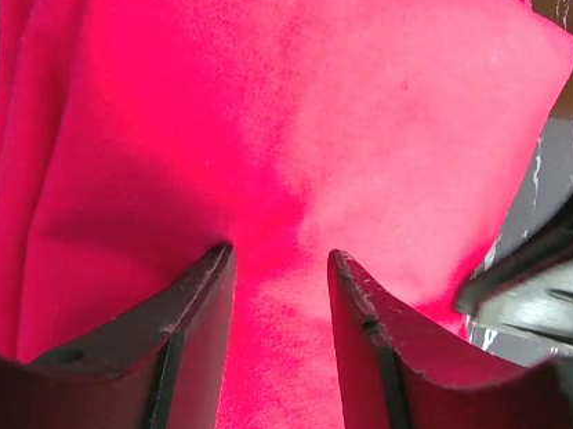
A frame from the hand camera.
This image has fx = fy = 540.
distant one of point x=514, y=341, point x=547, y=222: point x=514, y=341
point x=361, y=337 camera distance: 0.10 m
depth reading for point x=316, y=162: 0.16 m
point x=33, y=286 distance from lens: 0.12 m
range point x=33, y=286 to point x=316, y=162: 0.08 m
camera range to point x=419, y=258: 0.22 m
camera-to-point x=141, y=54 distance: 0.11 m
